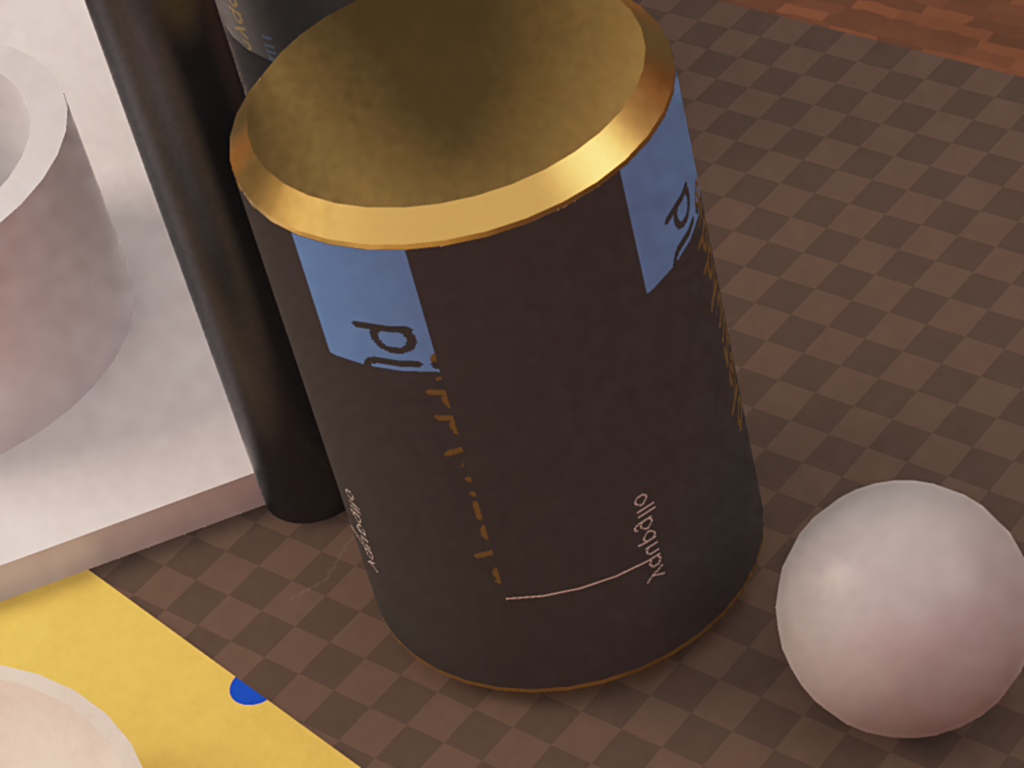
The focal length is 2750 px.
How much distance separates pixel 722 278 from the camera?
568 mm

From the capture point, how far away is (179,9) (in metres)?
0.462

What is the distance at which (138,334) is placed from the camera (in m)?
0.579

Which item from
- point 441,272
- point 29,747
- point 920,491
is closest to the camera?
point 441,272

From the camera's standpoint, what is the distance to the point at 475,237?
419mm

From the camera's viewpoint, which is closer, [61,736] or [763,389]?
[61,736]

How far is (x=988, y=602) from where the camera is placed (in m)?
0.440

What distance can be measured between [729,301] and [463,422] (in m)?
0.132

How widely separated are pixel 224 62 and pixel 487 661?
0.114 m

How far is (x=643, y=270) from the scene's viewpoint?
438mm

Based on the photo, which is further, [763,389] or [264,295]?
[763,389]

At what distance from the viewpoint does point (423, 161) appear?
0.429 meters

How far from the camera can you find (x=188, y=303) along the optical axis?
0.584 m

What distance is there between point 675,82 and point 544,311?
0.044 m

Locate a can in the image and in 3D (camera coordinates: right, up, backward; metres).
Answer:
[508, 329], at (-0.001, 0.009, -0.431)

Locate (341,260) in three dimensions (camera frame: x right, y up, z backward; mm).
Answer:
(-26, 19, -427)

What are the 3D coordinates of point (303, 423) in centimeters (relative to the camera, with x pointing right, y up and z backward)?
(-4.0, -0.7, -52.1)
